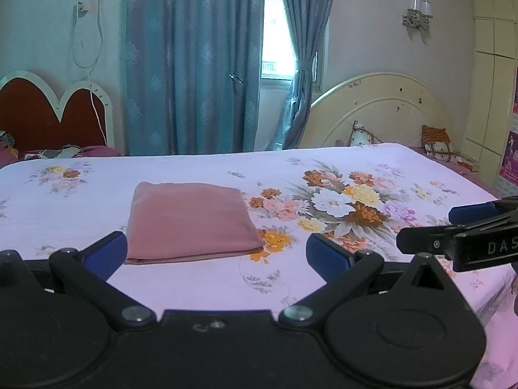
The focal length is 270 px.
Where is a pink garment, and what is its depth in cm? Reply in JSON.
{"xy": [189, 222], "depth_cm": 51.9}
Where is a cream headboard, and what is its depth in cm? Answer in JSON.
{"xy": [383, 111], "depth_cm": 181.2}
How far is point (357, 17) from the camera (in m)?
1.585
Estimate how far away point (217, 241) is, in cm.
48.1
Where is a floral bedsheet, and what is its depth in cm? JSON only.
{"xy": [292, 277], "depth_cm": 41.7}
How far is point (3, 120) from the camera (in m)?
1.544
